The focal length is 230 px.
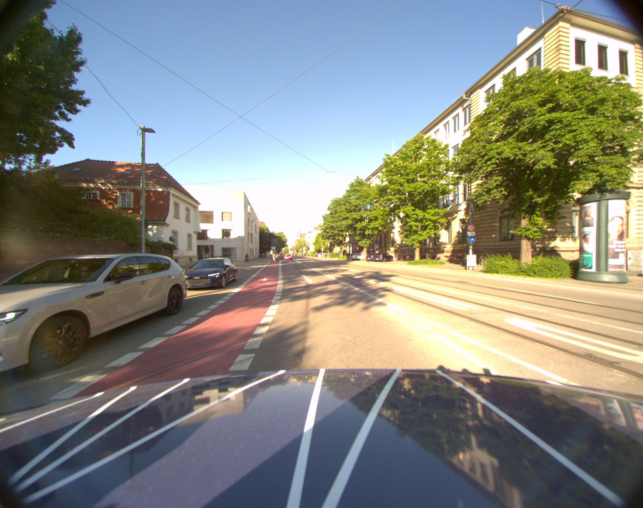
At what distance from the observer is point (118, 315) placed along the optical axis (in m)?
4.30

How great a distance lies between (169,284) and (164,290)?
0.81ft

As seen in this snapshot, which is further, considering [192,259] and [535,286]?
[192,259]

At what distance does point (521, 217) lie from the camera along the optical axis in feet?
46.8

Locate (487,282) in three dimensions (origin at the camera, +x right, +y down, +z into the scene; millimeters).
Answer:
(8971, 1407, 12314)

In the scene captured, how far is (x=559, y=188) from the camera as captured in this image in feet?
39.5

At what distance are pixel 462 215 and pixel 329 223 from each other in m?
30.2

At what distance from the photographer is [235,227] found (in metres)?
43.9

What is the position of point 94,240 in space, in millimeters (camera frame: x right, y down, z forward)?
(-12552, -858, 12410)

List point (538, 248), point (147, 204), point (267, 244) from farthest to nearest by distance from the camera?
point (267, 244) → point (147, 204) → point (538, 248)

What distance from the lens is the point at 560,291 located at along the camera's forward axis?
9648mm

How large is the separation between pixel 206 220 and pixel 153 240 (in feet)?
101

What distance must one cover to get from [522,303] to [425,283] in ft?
15.4

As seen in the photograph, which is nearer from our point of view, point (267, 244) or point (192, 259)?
point (192, 259)

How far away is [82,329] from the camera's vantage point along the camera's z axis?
3.57m

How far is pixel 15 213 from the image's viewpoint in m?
10.3

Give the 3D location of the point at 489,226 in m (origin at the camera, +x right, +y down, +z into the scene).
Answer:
(16.89, -3.06, 22.94)

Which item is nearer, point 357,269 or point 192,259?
point 357,269

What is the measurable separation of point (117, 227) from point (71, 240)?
152 inches

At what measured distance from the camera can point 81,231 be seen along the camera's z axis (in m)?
13.0

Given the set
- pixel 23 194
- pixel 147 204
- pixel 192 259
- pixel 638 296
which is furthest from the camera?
pixel 192 259

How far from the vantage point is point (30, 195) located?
1092 centimetres

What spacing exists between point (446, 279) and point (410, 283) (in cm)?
339
